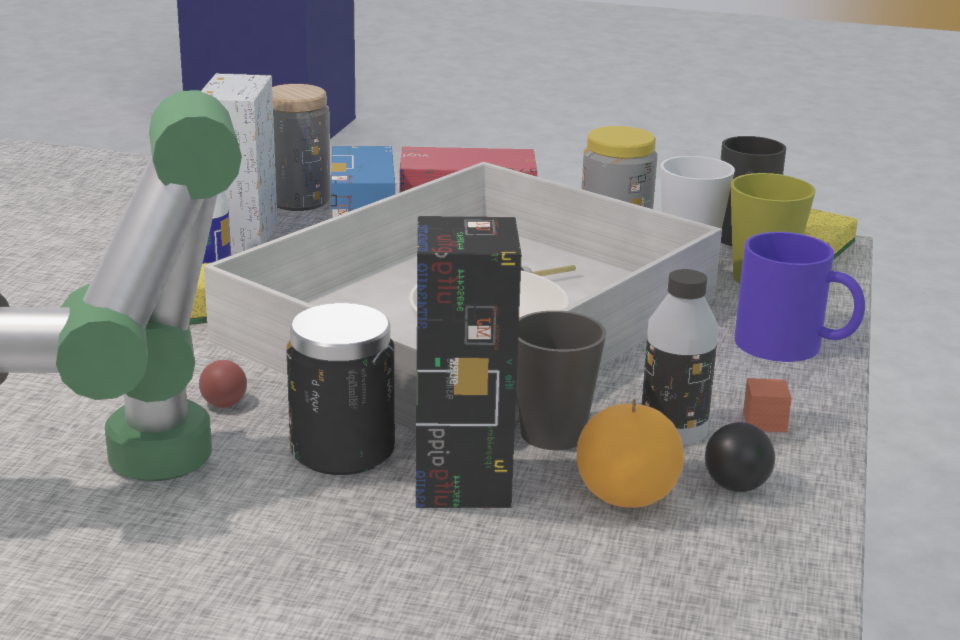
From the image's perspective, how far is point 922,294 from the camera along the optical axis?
10.297 feet

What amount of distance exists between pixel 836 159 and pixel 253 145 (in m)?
2.893

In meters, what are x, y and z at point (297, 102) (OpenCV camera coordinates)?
(-0.201, -0.240, 1.533)

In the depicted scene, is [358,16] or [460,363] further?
[358,16]

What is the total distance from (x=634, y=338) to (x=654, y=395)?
0.566 feet

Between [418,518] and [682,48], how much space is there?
4.371 m

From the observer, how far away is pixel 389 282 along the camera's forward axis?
4.604 feet

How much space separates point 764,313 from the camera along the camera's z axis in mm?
1256

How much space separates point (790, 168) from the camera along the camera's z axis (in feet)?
12.876

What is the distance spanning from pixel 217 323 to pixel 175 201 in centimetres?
30.6

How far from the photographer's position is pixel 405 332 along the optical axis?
129.8cm

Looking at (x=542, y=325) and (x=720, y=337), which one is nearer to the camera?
(x=542, y=325)

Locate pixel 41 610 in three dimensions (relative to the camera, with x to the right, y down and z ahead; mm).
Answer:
(-287, 190, 910)

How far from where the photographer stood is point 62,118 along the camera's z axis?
4.181 m

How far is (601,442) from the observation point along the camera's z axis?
3.309 ft

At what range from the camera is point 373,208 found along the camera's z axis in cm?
139.9

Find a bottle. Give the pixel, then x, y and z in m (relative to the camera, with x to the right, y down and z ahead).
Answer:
[682,356], at (0.159, 0.029, 1.093)

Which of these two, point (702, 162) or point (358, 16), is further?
point (358, 16)
